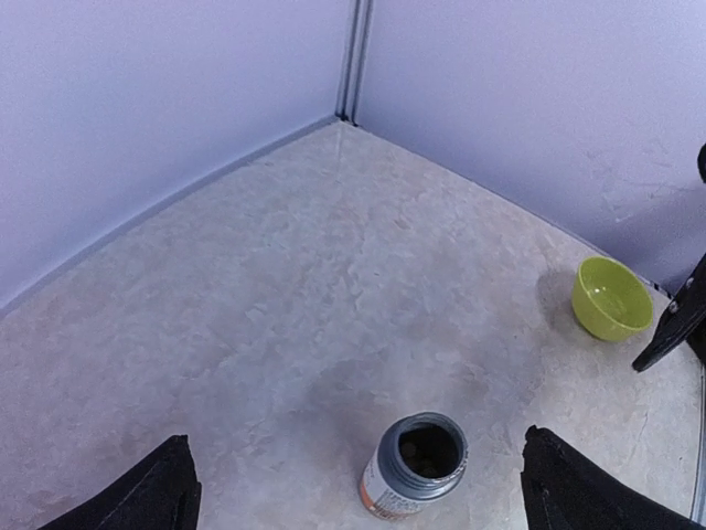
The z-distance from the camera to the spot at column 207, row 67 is 42.7 cm.
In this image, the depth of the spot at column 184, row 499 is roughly 8.4 cm.
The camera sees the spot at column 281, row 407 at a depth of 29.9 cm.
